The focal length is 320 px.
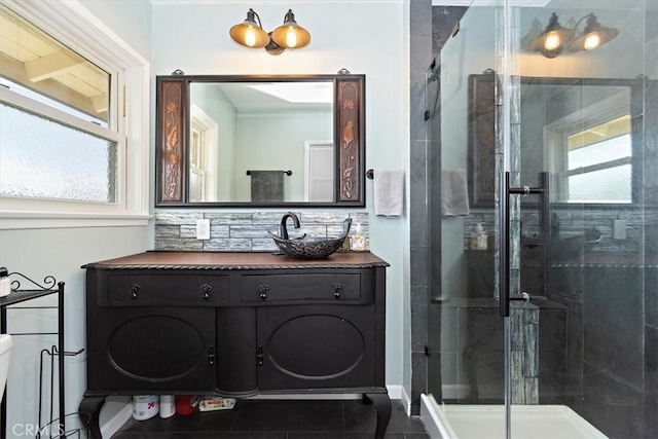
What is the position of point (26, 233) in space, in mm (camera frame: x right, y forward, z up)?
(-1108, 1172, -53)

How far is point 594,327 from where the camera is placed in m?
1.51

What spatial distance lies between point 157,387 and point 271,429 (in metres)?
0.61

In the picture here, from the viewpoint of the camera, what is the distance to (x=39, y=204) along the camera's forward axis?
1275 millimetres

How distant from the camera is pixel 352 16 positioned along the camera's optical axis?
1921 mm

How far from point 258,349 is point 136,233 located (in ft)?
3.28

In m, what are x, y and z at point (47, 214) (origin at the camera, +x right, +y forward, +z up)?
(-1.09, 1.24, 0.02)

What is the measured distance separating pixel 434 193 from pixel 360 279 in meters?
0.63

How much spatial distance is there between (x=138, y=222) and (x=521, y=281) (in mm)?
2063

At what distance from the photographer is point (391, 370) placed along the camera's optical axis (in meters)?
1.89

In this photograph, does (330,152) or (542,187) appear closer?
(542,187)

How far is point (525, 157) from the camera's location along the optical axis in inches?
61.5

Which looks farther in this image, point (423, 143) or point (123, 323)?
point (423, 143)

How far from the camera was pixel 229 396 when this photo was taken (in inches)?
54.5

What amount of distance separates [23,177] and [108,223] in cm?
40

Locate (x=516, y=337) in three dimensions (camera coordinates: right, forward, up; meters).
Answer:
(0.92, 1.57, -0.58)

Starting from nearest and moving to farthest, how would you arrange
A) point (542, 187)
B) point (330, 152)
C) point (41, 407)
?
point (41, 407) < point (542, 187) < point (330, 152)

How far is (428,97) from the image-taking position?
5.71 ft

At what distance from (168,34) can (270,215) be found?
1257 millimetres

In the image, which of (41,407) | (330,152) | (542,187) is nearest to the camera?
(41,407)

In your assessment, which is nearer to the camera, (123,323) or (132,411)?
(123,323)

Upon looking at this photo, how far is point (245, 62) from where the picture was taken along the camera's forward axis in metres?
1.93

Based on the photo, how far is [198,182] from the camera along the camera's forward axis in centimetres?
192
